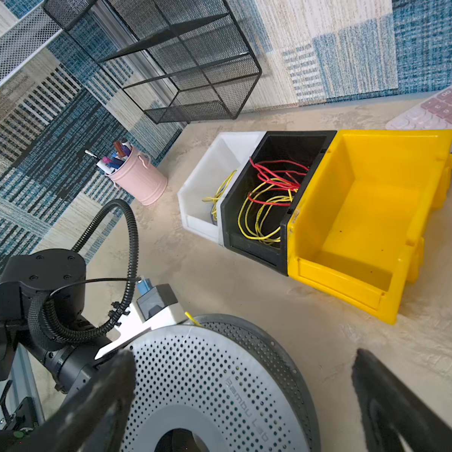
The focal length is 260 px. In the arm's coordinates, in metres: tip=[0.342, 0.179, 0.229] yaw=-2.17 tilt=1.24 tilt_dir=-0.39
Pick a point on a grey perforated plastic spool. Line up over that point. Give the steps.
Grey perforated plastic spool: pixel (206, 390)
Spot straight below the gripper: (356, 421)
Gap right in the picture: about -0.089 m
Gap up in the picture: about 0.015 m
Picture right, in the arm's axes = (cos(yaw), sin(yaw)) = (cos(-2.17), sin(-2.17)) = (-0.564, -0.826)
Picture up, in the arm's axes = (-sin(yaw), cos(yaw)) = (0.826, -0.564)
Move = gap right * picture right + gap up * picture up = -0.089 * (-0.564, -0.826) + 0.015 * (0.826, -0.564) = (0.063, 0.065) m
Goal = tip + move = (0.342, 0.179) + (0.063, 0.065) = (0.405, 0.244) m
Distance to move = sqrt(0.063^2 + 0.065^2) = 0.091 m
Lined up to begin with (within 0.02 m)? 0.091 >= 0.02, so no
